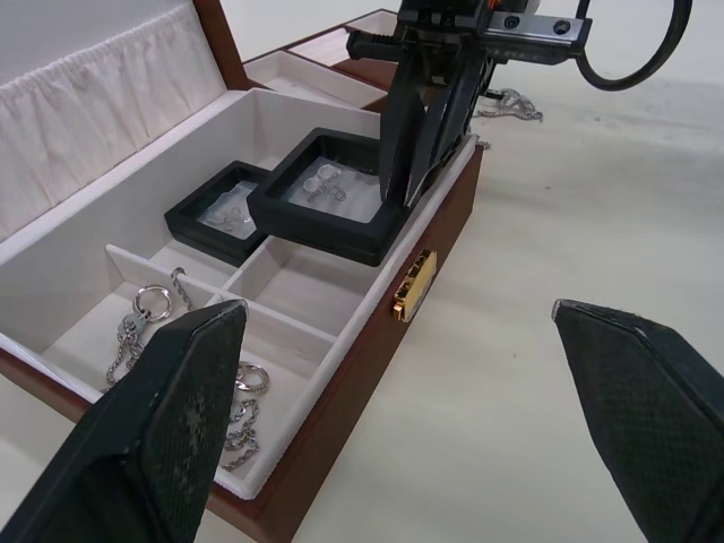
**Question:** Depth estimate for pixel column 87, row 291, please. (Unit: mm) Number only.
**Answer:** 243

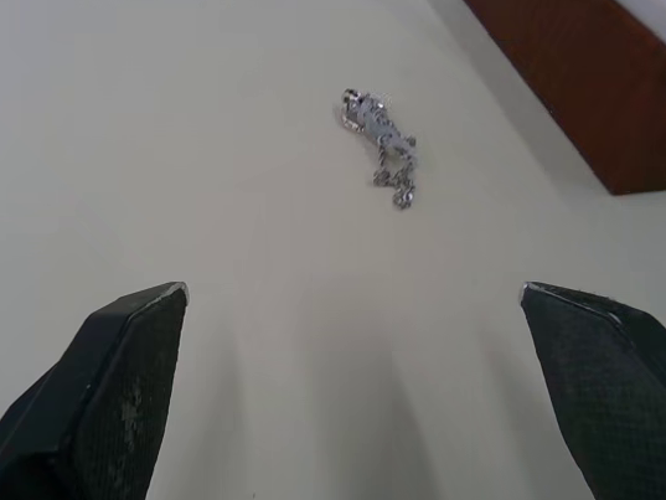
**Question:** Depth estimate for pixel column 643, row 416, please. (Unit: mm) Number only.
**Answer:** 67

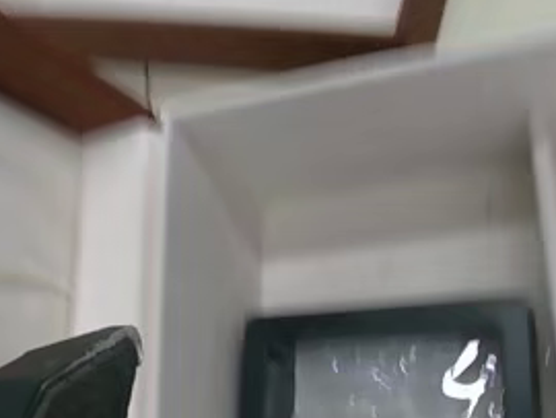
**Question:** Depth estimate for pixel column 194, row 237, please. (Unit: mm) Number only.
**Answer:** 197

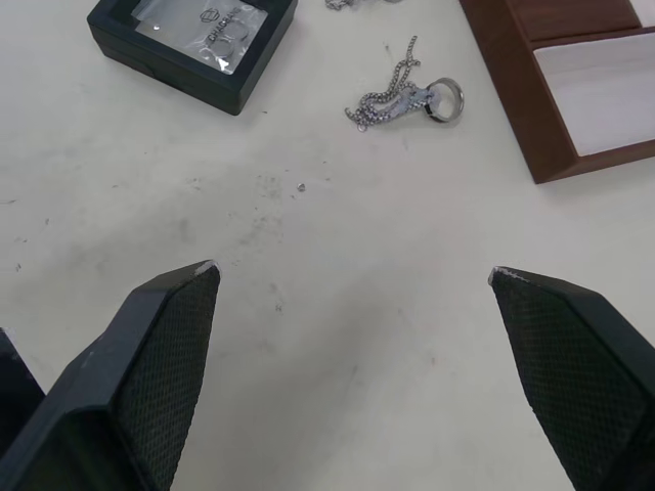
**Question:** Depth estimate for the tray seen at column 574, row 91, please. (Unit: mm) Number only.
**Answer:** 203

